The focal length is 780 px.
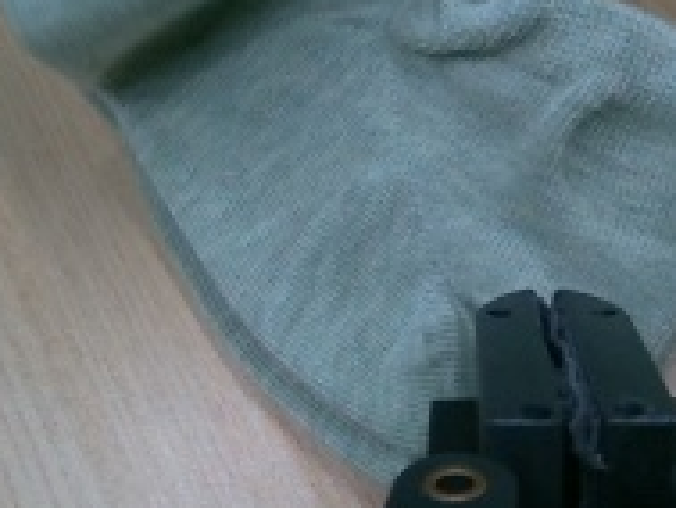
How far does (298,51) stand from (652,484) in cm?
9.7

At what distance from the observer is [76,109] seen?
0.516ft

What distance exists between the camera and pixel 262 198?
123 mm

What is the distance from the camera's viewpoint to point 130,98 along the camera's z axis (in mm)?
145

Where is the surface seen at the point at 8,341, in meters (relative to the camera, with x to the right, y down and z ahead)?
(-0.052, 0.015, 0.136)

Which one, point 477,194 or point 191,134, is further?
point 191,134

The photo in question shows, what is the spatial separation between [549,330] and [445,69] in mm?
53

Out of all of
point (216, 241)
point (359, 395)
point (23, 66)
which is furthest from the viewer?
point (23, 66)

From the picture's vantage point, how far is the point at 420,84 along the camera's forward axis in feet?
0.40

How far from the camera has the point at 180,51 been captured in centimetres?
14.1

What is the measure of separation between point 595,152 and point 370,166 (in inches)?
1.31

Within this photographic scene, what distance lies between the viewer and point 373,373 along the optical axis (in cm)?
10.2

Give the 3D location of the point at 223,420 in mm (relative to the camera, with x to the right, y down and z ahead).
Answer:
(-17, 25, 121)

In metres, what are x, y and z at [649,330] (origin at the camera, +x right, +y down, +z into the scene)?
(0.041, 0.010, 0.096)

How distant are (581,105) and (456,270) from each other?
2.9cm

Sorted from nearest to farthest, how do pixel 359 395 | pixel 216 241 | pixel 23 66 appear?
1. pixel 359 395
2. pixel 216 241
3. pixel 23 66

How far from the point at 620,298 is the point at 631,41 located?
0.04m

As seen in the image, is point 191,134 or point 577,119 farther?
point 191,134

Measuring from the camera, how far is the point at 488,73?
0.12 metres

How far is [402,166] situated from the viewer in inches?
4.56

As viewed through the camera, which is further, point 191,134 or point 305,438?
point 191,134

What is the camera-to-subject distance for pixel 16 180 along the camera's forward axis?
0.499ft
